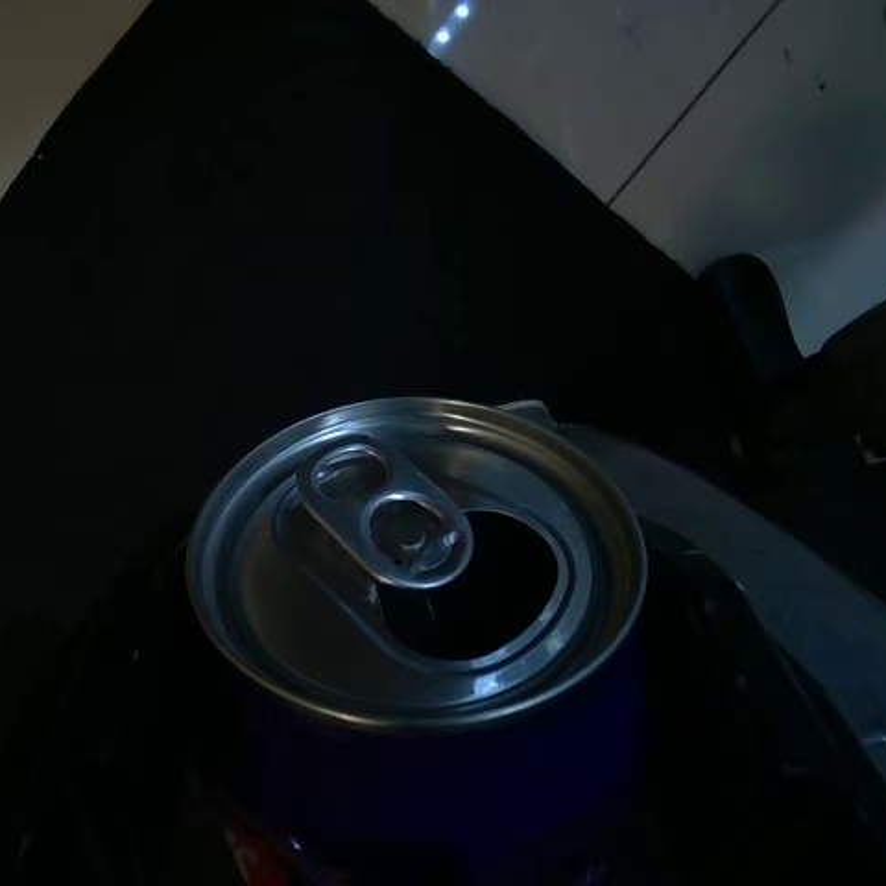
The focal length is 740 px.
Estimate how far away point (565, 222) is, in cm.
58.3
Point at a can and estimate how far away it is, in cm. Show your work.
Pixel: (418, 571)
Endpoints: (210, 640), (638, 643)
Apparent span = √((638 − 210)² + (643 − 640)²) = 428 px
Actual span ≈ 4.3 cm
Depth = focal length × actual span / apparent span = 740 × 4.3 / 428 = 7.4 cm
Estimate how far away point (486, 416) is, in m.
0.09
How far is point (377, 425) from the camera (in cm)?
9.3
